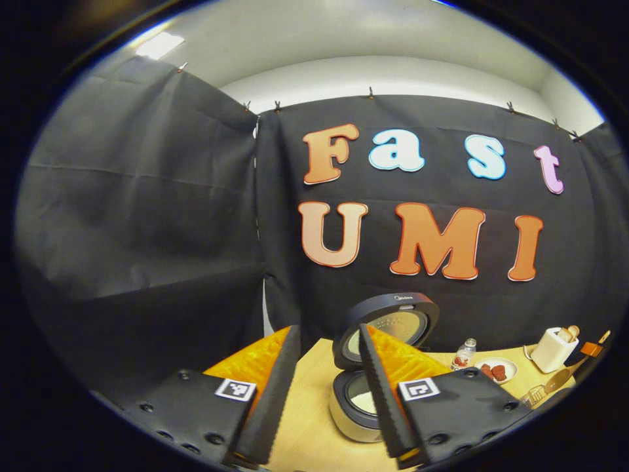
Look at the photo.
Query: Depth to the spot at (x=312, y=125), please.
Result: 92.3 cm.
Query: I want to know how far the spot at (x=240, y=90) is from the camera.
Result: The spot at (x=240, y=90) sits about 101.2 cm away.
Query: What's the depth of the spot at (x=329, y=254) in this frame?
Result: Its depth is about 89.6 cm.
